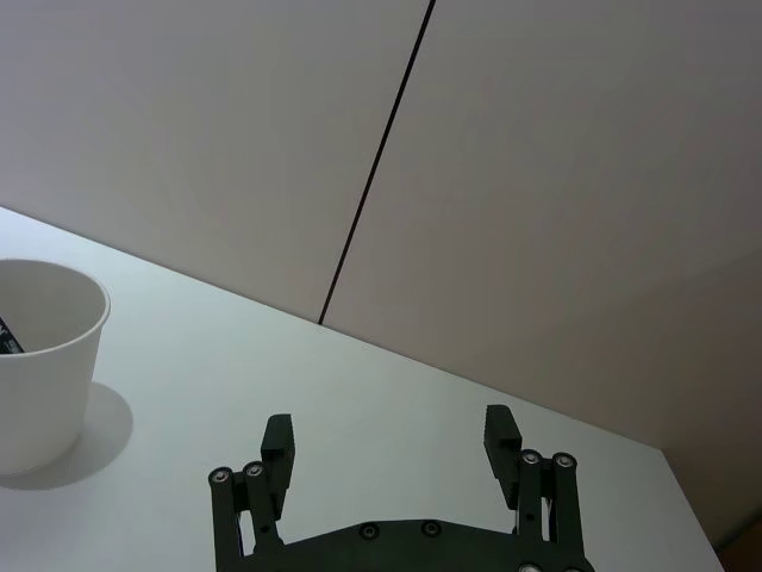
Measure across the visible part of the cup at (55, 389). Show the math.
Physical size ≈ 12.6 cm
Edges: (55, 263), (55, 458)
Size in pixels = 458 - 263 = 195 px
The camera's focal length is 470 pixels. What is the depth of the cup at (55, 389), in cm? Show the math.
Distance from the camera = focal length · physical size / size in pixels = 470 · 12.6 / 195 = 30.4 cm
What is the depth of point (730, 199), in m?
0.41
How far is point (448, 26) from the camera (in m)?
0.38
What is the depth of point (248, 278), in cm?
51.8
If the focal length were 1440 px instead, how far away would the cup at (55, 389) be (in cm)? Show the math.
Distance from the camera = focal length · physical size / size in pixels = 1440 · 12.6 / 195 = 93.0 cm
